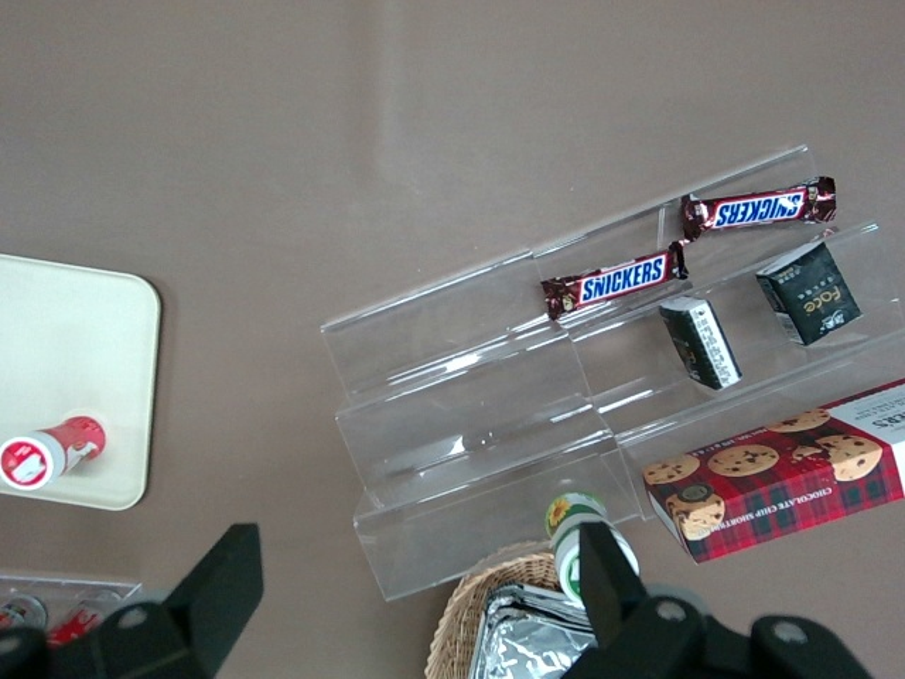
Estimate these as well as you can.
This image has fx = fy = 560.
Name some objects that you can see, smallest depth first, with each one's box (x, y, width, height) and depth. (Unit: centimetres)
1. white bottle: [546, 492, 93, 112], 37.1 cm
2. Snickers chocolate bar: [660, 297, 81, 93], 46.6 cm
3. small black box: [755, 242, 106, 103], 46.9 cm
4. clear plastic container: [355, 436, 286, 164], 49.9 cm
5. Snickers chocolate bar: [682, 177, 154, 65], 51.1 cm
6. Snickers chocolate bar: [542, 242, 145, 78], 51.2 cm
7. silver foil package: [469, 584, 126, 95], 52.8 cm
8. clear plastic container: [536, 146, 331, 182], 55.2 cm
9. clear plastic organizer: [322, 147, 583, 453], 57.0 cm
10. wicker basket: [424, 552, 136, 127], 57.2 cm
11. clear plastic container: [337, 327, 268, 179], 57.4 cm
12. clear plastic container: [322, 252, 224, 153], 57.8 cm
13. clear plastic container: [571, 224, 334, 216], 58.4 cm

